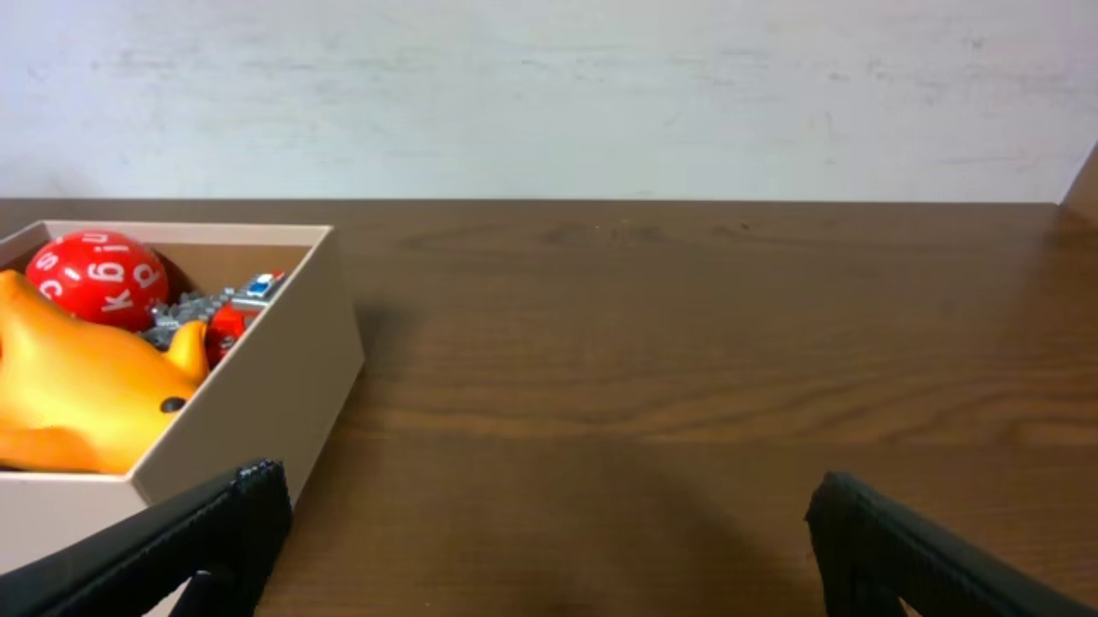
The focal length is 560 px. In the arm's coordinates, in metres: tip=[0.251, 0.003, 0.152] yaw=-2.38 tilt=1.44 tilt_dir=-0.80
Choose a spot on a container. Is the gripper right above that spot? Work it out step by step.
Container: pixel (275, 386)
Spot straight below the gripper: below the picture
Error right in the picture ~ -0.138 m
Error up in the picture ~ 0.144 m
Picture right, in the arm's axes = (cos(yaw), sin(yaw)) = (cos(-2.38), sin(-2.38)) = (-0.724, -0.690)
Picture up, in the arm's axes = (-sin(yaw), cos(yaw)) = (0.690, -0.724)
Move = error right * picture right + error up * picture up = -0.138 * (-0.724, -0.690) + 0.144 * (0.690, -0.724) = (0.199, -0.009) m
Goal = tip + move = (0.251, 0.003) + (0.199, -0.009) = (0.450, -0.006) m
Length of the move = sqrt(0.199**2 + (-0.009)**2) = 0.199 m
Lined up (within 0.02 m)? 0.199 >= 0.02, so no
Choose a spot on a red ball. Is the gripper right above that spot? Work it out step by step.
Red ball: pixel (98, 280)
Spot straight below the gripper: below the picture
Error right in the picture ~ -0.249 m
Error up in the picture ~ 0.198 m
Picture right, in the arm's axes = (cos(yaw), sin(yaw)) = (cos(-2.38), sin(-2.38)) = (-0.724, -0.690)
Picture up, in the arm's axes = (-sin(yaw), cos(yaw)) = (0.690, -0.724)
Move = error right * picture right + error up * picture up = -0.249 * (-0.724, -0.690) + 0.198 * (0.690, -0.724) = (0.317, 0.028) m
Goal = tip + move = (0.251, 0.003) + (0.317, 0.028) = (0.568, 0.031) m
Length of the move = sqrt(0.317**2 + 0.028**2) = 0.318 m
Lined up (within 0.02 m)? 0.318 >= 0.02, so no
